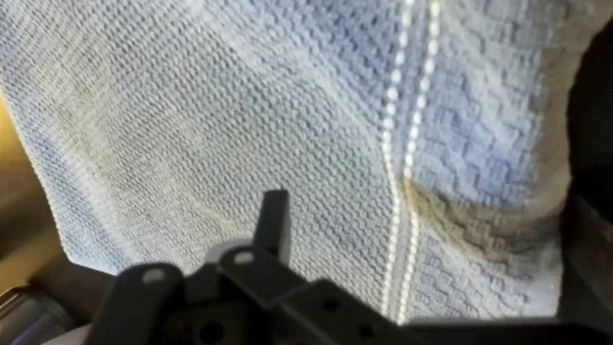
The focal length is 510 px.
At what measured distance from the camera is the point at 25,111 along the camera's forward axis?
33.1cm

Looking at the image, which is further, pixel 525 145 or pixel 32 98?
pixel 32 98

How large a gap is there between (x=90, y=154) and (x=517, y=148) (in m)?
0.263

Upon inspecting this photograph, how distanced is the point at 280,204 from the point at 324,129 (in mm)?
54

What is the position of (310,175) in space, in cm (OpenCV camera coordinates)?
(0.2, 0.1, 21.2)

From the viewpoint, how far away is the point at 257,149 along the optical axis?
0.223 meters

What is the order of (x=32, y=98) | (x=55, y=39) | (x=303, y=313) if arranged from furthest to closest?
(x=32, y=98) → (x=55, y=39) → (x=303, y=313)

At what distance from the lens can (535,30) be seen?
0.399 ft

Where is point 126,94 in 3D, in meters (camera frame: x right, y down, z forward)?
(-0.089, -0.039, 0.258)

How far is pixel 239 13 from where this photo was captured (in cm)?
17.5

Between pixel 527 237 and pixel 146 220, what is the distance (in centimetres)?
24.4

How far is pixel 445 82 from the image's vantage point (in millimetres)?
145

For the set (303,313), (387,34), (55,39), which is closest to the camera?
(303,313)

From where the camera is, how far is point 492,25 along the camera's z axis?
127 mm

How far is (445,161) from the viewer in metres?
0.157

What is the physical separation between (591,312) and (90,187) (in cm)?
30.4

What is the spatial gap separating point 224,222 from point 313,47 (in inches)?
5.31

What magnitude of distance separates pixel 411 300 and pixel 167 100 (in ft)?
0.469

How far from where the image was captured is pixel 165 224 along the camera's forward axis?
1.053ft

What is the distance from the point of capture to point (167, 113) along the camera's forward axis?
0.248 metres

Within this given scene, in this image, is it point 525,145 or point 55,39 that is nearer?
point 525,145

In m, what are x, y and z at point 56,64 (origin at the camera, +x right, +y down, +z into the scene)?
(-0.137, -0.060, 0.288)

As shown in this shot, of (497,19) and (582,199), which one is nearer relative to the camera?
(497,19)
